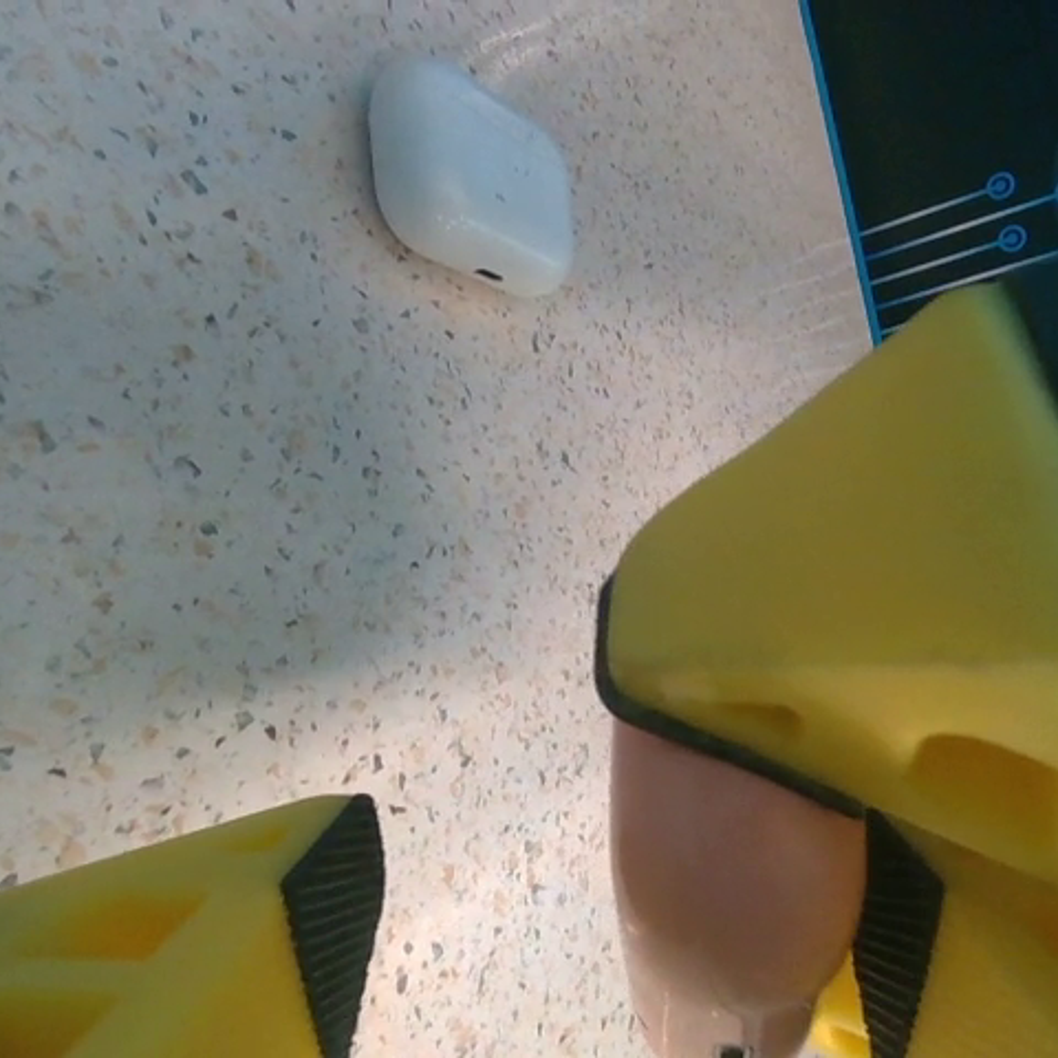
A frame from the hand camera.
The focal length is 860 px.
the white charging case breadth ... 5.8 cm
